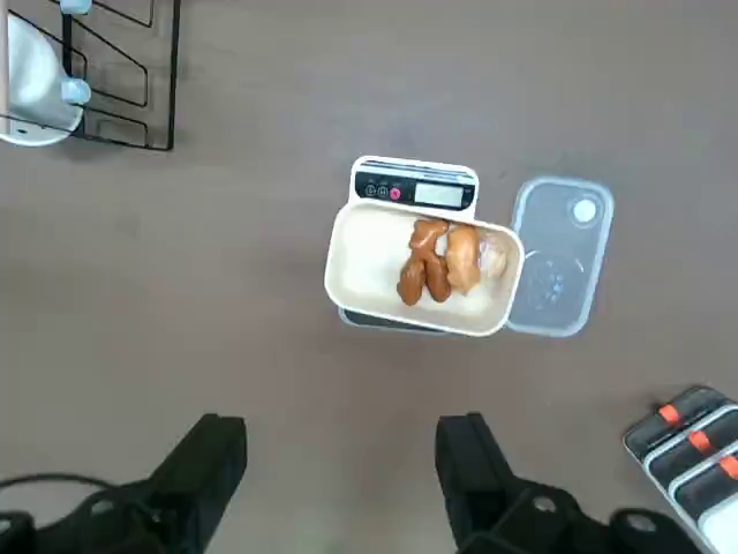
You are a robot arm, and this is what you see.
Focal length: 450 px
Do you have the cream bowl in sight?
yes
Locate a scale with one point.
(415, 191)
Guess how far the surface at (205, 149) is from the lens. Round it.
about 54 cm
Point to any box, then give the depth in cm.
(691, 444), 51 cm
